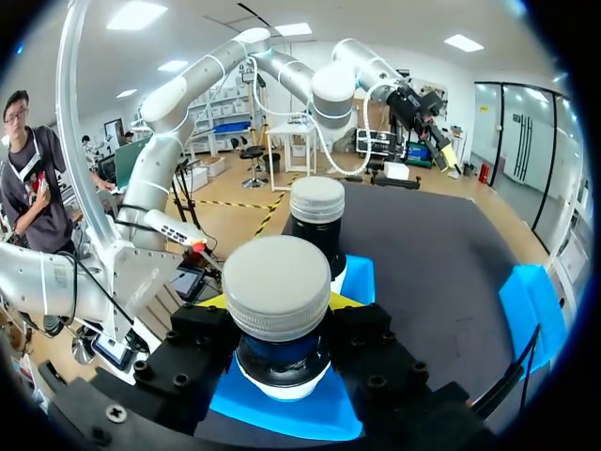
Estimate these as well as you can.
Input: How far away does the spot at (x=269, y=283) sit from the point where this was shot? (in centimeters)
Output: 6.9 centimeters
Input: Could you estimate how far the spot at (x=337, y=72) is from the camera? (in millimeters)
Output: 338 millimeters
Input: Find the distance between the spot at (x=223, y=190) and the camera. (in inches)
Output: 98.7 inches
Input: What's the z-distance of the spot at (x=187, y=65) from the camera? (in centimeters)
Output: 313.0 centimeters
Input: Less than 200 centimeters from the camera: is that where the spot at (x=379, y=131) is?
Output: No
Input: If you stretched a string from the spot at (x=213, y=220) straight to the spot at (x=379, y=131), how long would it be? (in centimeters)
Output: 314.4 centimeters
